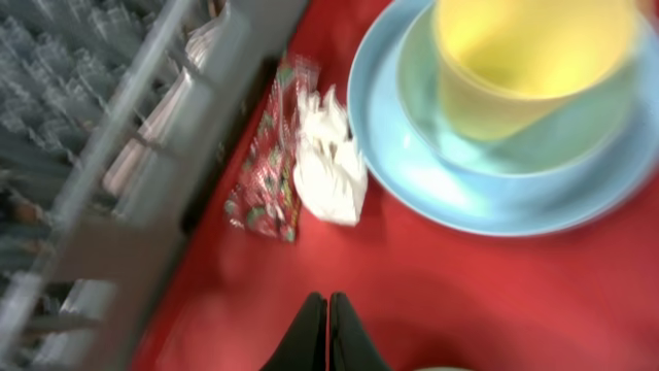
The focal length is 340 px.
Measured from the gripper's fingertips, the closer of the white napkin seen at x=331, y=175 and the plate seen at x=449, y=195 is the white napkin.
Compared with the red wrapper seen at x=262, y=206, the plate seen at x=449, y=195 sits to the right in the photo.
